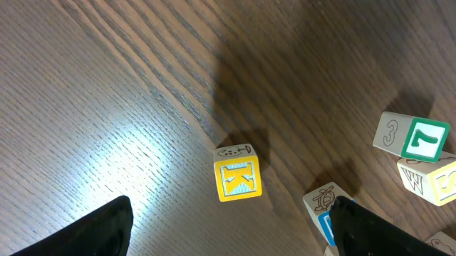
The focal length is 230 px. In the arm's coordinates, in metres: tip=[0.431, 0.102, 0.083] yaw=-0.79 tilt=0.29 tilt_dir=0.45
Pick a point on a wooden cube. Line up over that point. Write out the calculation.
Wooden cube: at (236, 166)
Where the gripper would land: (219, 163)
Offset right in the image ≈ 0.011 m
Offset up in the image ≈ -0.002 m
Image right, in the arm's axes = (cos(yaw), sin(yaw)) = (cos(-0.79), sin(-0.79)) = (0.704, -0.710)
Image up, in the arm's axes = (-sin(yaw), cos(yaw)) = (0.710, 0.704)
Move = offset right × image right + offset up × image up = 0.011 × (0.704, -0.710) + (-0.002) × (0.710, 0.704) = (0.006, -0.009) m
New position = tip + move = (0.431, 0.102) + (0.006, -0.009) = (0.437, 0.093) m
Length of the move = √(0.006² + (-0.009)²) = 0.011 m
Lined up already (within 0.02 m)? 0.011 < 0.02, so yes
